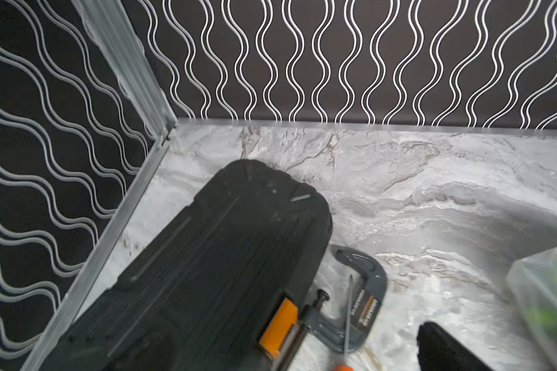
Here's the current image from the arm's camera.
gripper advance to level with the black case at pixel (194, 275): 10.3cm
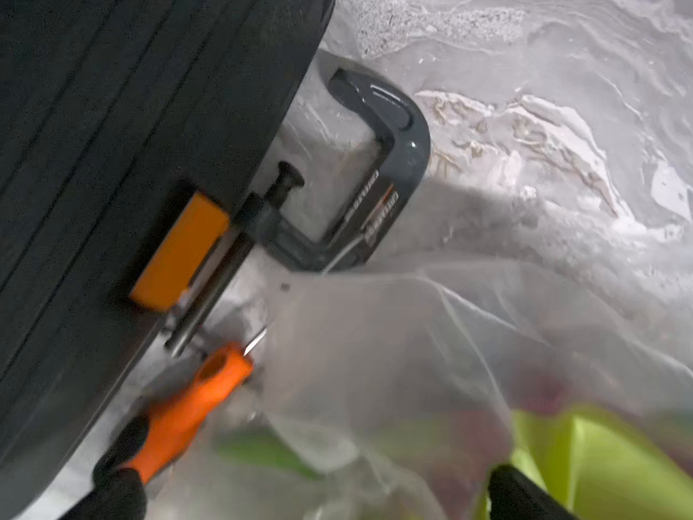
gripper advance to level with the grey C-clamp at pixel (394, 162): 11.5cm
